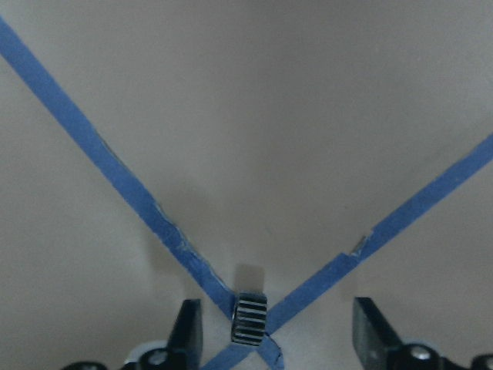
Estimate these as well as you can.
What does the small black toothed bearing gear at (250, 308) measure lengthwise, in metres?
0.021 m
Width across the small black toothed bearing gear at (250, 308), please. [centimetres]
1.4 cm
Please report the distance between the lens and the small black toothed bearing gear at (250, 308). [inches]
6.1 in
